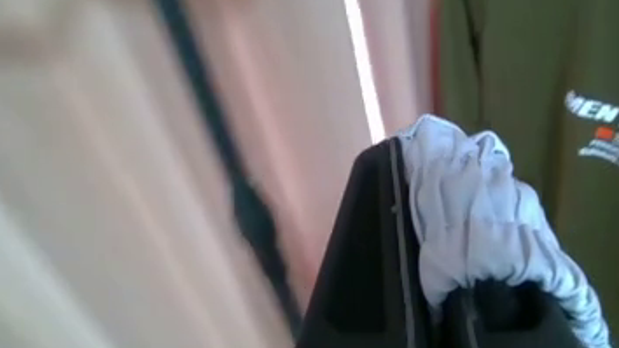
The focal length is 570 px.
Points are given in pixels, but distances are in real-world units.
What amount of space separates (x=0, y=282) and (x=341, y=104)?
1.231 ft

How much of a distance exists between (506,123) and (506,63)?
0.07 m

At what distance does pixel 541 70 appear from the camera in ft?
1.44

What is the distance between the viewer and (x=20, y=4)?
0.44 metres

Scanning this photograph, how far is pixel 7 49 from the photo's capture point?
462 millimetres

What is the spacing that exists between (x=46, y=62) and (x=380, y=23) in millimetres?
276

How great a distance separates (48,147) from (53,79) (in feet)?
0.22

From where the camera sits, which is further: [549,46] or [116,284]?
[116,284]

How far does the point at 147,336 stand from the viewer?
2.296 ft

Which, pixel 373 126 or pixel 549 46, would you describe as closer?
pixel 549 46

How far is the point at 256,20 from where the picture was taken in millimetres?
489

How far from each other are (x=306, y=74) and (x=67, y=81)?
0.20 meters

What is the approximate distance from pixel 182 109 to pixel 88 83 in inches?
3.25

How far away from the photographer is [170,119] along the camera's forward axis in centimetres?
53.3

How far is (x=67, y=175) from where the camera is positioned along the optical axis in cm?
54.0

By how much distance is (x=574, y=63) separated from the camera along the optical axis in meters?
0.42

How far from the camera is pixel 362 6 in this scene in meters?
0.49

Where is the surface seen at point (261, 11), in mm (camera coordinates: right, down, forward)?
(-38, -136, 484)

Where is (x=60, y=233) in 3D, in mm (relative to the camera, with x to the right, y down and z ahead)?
(-237, 57, 573)

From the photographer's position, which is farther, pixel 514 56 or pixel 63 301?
pixel 63 301

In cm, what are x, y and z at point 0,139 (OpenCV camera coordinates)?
(-25.4, -2.9, 50.1)
